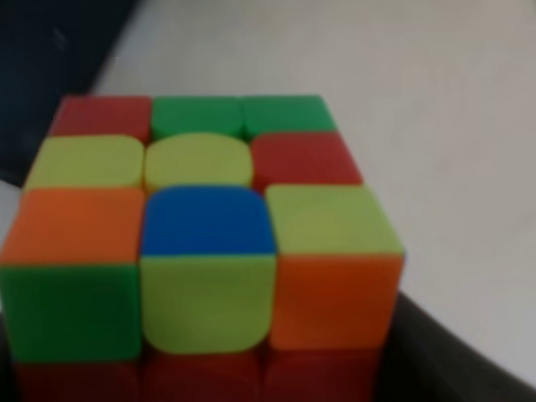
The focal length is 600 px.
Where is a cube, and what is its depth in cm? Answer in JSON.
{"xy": [340, 249], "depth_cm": 8.5}
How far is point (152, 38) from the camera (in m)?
0.32
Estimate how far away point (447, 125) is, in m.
0.32
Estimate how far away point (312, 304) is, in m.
0.09
